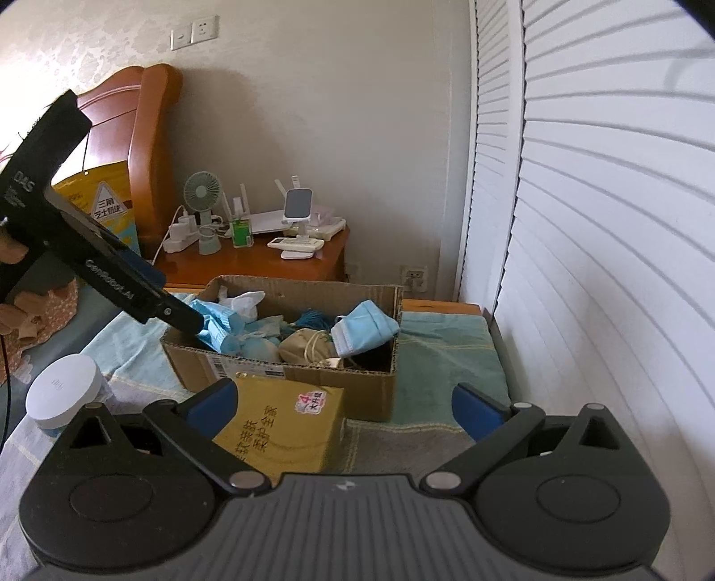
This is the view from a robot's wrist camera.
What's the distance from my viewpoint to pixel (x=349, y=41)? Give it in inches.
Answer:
27.1 in
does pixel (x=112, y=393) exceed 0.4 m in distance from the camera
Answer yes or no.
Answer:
no
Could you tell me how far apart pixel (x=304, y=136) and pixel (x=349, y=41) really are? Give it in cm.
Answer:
31.2 cm
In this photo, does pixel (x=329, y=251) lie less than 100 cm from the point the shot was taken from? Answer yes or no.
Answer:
yes
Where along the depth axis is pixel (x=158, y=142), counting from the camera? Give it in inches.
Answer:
29.3 in
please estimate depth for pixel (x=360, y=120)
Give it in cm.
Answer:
80.7 cm
